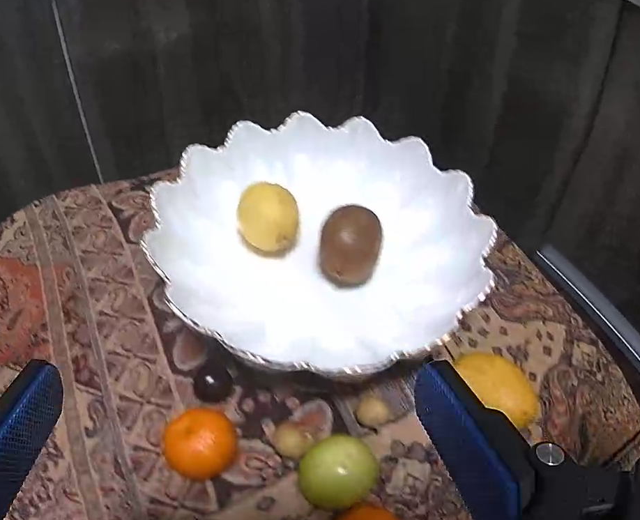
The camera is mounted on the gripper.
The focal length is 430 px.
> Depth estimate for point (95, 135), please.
48.0 cm from the camera.
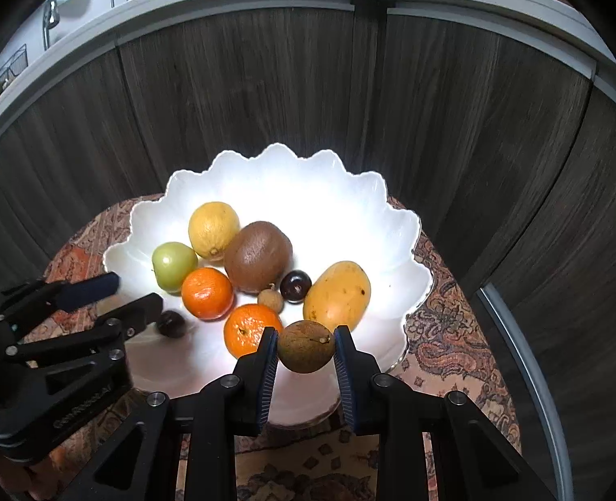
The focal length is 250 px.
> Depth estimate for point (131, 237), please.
20.7 cm from the camera.
